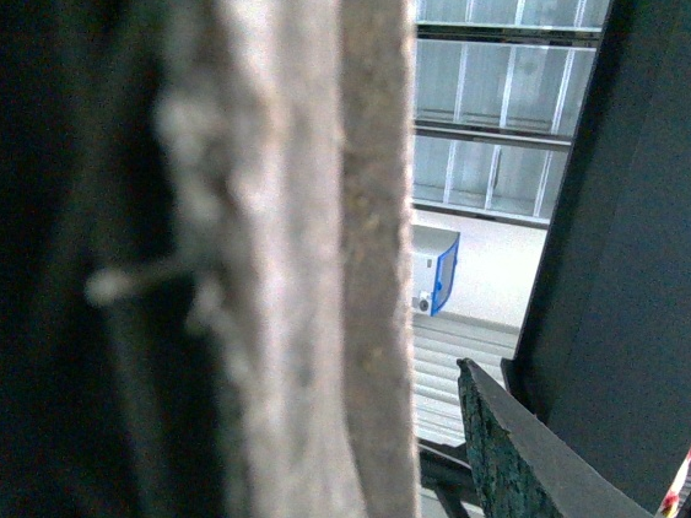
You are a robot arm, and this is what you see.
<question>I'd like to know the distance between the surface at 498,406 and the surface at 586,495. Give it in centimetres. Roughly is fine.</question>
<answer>2 centimeters</answer>
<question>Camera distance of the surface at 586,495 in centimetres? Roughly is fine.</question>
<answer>6 centimeters</answer>
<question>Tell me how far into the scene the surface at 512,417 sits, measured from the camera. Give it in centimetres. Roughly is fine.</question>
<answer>8 centimeters</answer>
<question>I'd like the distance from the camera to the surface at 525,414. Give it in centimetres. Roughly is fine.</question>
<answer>8 centimeters</answer>
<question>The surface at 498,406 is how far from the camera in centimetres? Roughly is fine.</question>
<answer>8 centimeters</answer>
